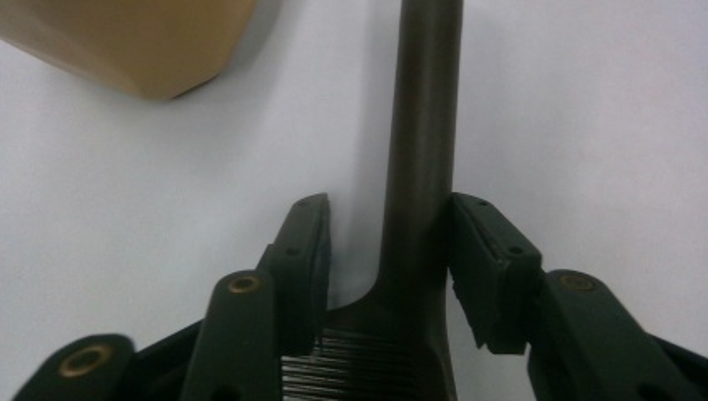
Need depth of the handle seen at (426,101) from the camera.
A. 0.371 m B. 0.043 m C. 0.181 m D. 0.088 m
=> D
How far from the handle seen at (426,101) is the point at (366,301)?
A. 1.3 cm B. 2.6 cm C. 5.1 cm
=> C
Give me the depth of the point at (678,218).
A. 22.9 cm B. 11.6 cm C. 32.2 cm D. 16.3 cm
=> B
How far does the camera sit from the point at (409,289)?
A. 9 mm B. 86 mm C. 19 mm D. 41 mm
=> B
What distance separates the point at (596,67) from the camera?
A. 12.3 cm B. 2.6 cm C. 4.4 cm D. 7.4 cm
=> A
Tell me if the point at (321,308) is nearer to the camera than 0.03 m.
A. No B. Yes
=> A
